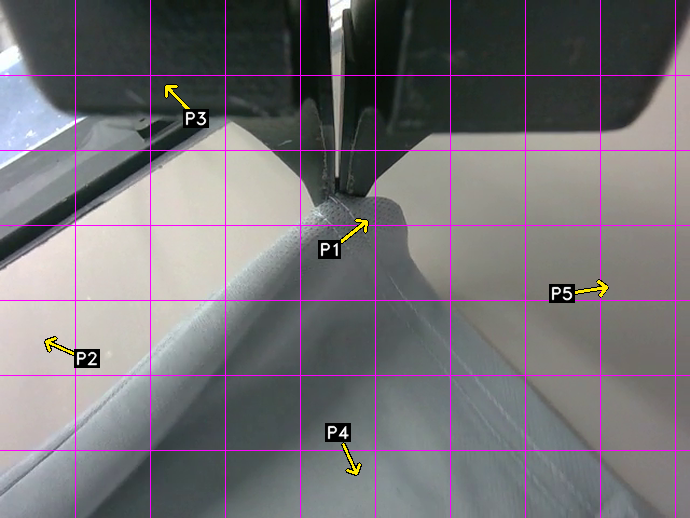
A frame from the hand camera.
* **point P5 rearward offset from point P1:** 27 millimetres
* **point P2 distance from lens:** 241 millimetres
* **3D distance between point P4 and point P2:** 202 millimetres
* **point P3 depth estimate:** 32 millimetres
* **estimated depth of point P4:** 143 millimetres
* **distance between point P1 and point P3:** 100 millimetres
